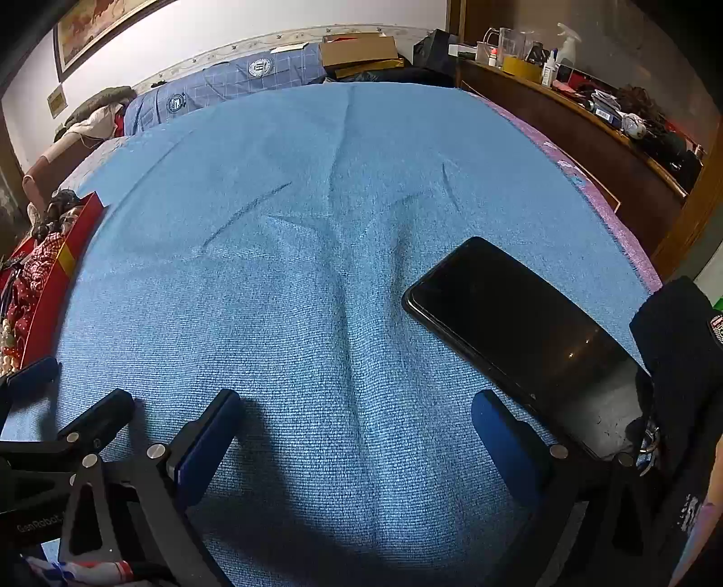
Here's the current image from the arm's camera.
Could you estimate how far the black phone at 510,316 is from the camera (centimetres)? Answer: 12 centimetres, roughly.
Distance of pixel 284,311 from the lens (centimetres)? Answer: Pixel 284,311 sits about 14 centimetres away.
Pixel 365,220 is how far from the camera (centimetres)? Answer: It's about 17 centimetres away.
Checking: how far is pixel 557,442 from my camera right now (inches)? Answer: Estimated at 4 inches.
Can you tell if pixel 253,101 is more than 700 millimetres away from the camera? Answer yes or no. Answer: No.
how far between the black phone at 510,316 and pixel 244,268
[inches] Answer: Close to 6 inches.
